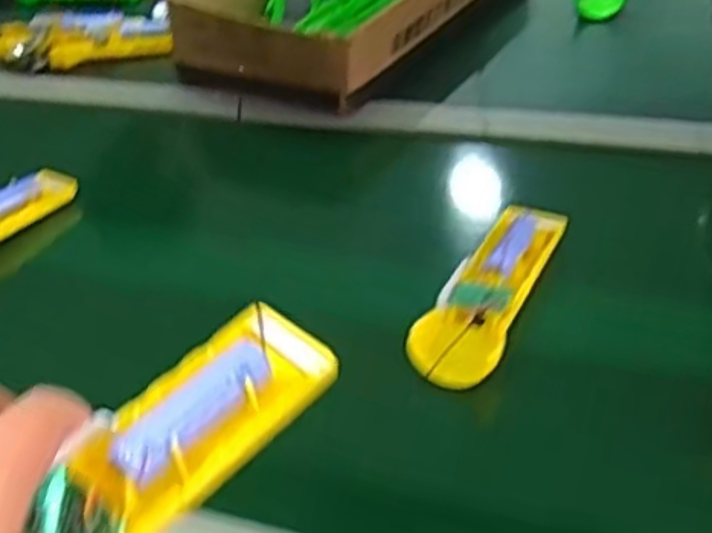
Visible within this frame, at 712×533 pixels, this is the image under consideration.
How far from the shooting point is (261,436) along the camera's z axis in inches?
12.50

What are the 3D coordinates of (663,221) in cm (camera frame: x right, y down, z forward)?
(33.6, -5.0, 96.5)

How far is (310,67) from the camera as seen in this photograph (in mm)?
725

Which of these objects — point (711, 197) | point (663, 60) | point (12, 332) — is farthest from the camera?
point (12, 332)

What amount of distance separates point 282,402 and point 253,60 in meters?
0.495

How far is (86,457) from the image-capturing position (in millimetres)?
294

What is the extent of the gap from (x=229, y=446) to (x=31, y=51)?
2.287 ft

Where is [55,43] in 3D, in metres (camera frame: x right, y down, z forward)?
(-0.315, -0.234, 0.869)

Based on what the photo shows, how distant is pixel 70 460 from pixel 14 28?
0.774 m

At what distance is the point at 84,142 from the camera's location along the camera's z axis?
1.407m

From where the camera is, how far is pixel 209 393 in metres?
0.314

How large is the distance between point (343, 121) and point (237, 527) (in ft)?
1.432

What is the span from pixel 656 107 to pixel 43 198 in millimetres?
562

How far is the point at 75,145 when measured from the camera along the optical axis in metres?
1.403

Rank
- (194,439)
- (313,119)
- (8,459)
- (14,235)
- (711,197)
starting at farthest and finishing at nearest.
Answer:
(711,197)
(313,119)
(14,235)
(194,439)
(8,459)

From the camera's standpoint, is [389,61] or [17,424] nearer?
[17,424]

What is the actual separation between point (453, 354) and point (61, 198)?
0.359 meters

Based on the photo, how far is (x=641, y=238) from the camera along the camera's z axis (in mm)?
980

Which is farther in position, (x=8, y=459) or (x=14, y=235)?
(x=14, y=235)

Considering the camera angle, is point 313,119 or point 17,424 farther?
point 313,119

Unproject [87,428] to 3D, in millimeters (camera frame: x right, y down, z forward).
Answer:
(-95, 57, 298)

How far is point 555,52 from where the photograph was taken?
2.776 feet

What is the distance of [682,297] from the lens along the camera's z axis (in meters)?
0.969
